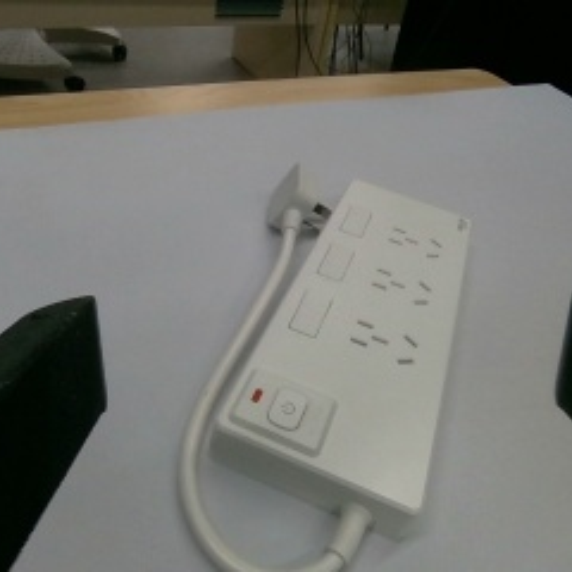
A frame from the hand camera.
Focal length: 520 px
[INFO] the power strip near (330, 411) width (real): 85 millimeters.
